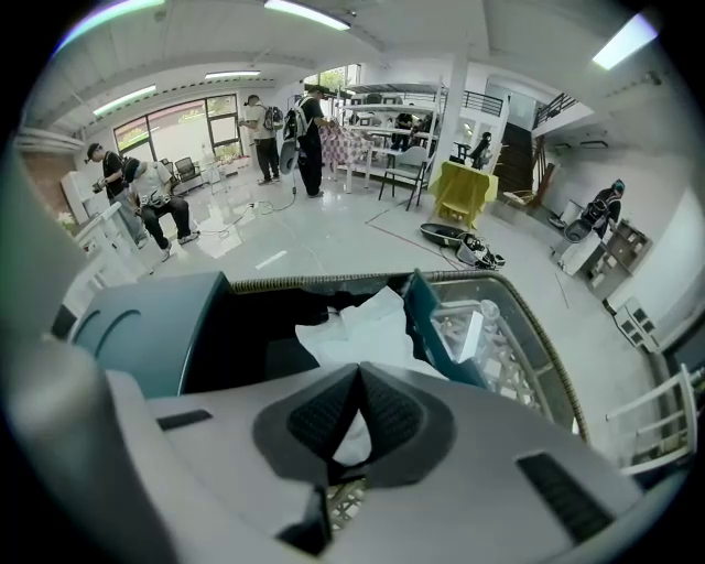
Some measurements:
Need to know how much deeper the surface at (489, 224) is than the surface at (218, 242). Answer in feet. Answer: 2.3
Distance of the surface at (238, 249) from the lens? Answer in feet. Answer: 4.3
ok so the surface at (232, 191) and the surface at (461, 242), which one is further away from the camera in this shot Answer: surface at (232, 191)
camera to the surface at (321, 242) distance pls
Answer in feet. Answer: 4.6
How far does the surface at (235, 172) lie from the point of view of this shot? Answer in feet. Answer: 12.3
